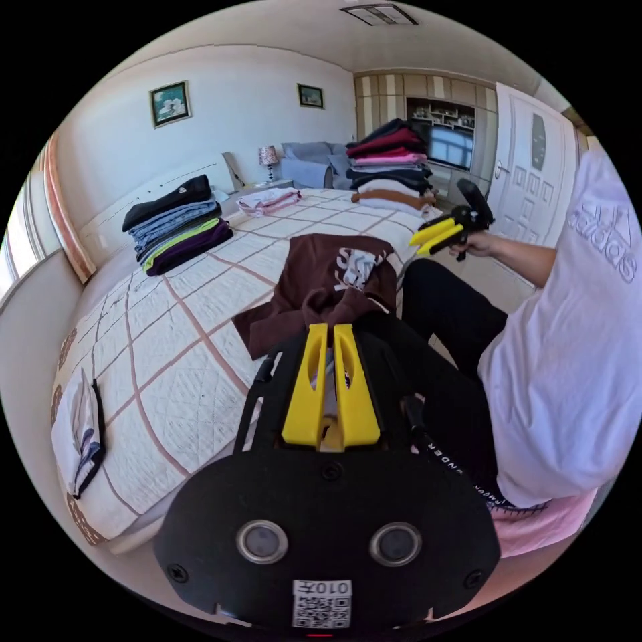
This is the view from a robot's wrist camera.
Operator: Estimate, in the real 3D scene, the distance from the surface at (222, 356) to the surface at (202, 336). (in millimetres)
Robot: 84 millimetres
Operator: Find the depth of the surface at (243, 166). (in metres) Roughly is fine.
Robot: 1.99 metres
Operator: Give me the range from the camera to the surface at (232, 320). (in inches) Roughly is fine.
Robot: 15 inches
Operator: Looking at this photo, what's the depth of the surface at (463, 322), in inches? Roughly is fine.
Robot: 18 inches
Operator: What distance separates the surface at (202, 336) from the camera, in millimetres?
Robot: 370 millimetres
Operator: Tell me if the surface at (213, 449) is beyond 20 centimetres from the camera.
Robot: Yes
